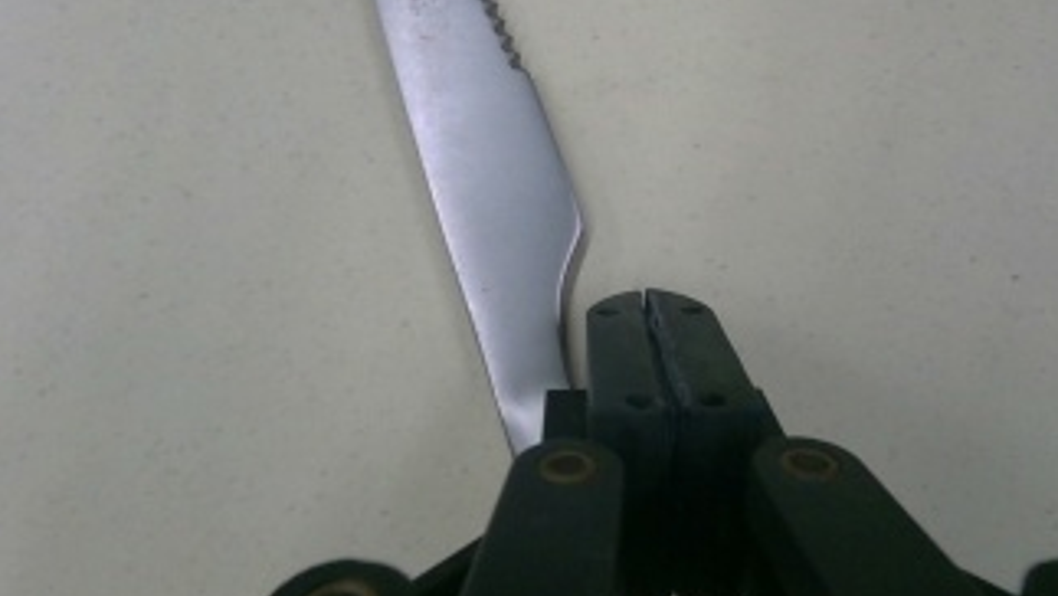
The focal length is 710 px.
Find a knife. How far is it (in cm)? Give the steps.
Position in the image: (483, 132)
Edge pixels: (431, 182), (556, 143)
Apparent size = √((556 - 431)² + (182 - 143)²) = 131 px
Actual size ≈ 2.1 cm
Depth = focal length × actual size / apparent size = 710 × 2.1 / 131 = 11.4 cm
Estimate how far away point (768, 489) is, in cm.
6.8
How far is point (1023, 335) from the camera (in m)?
0.117
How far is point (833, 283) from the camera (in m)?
0.117
